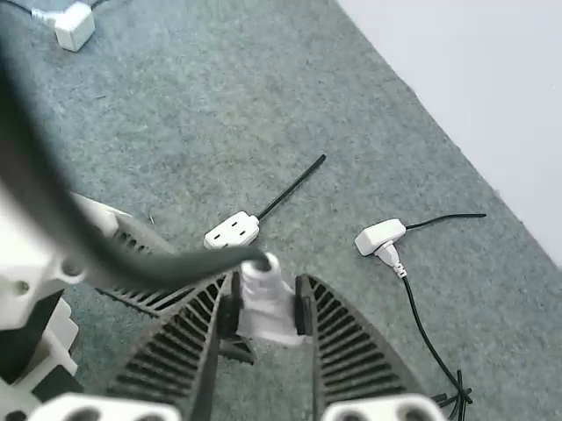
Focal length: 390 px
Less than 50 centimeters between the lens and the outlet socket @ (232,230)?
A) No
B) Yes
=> B) Yes
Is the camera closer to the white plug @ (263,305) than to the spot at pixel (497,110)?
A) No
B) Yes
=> B) Yes
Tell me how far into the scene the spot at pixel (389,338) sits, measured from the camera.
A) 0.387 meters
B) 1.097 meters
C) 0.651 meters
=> A) 0.387 meters
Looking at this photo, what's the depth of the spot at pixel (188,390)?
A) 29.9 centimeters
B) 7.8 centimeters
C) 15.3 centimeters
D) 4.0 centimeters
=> B) 7.8 centimeters
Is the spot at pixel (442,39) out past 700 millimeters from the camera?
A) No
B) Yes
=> A) No
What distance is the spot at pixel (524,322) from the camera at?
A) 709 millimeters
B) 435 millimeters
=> B) 435 millimeters
